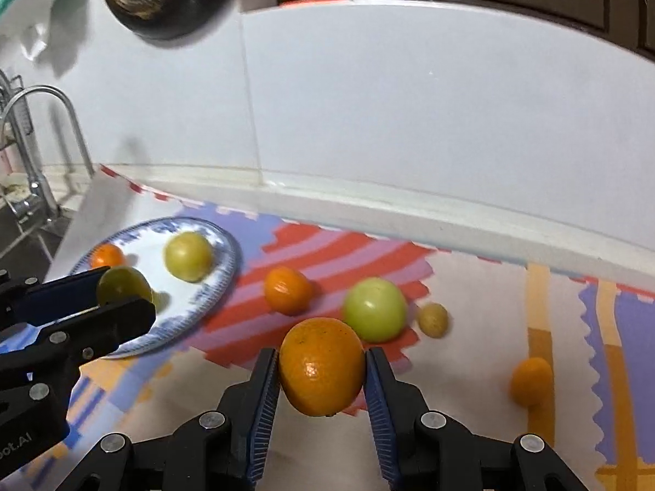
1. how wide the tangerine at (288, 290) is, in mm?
Around 44 mm across.
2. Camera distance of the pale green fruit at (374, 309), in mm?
That's 244 mm.
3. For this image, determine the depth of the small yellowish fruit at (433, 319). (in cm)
Around 24.9 cm.
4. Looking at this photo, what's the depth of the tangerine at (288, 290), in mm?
271 mm or so.
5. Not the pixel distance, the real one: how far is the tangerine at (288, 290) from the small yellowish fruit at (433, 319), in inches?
About 4.6 in apart.
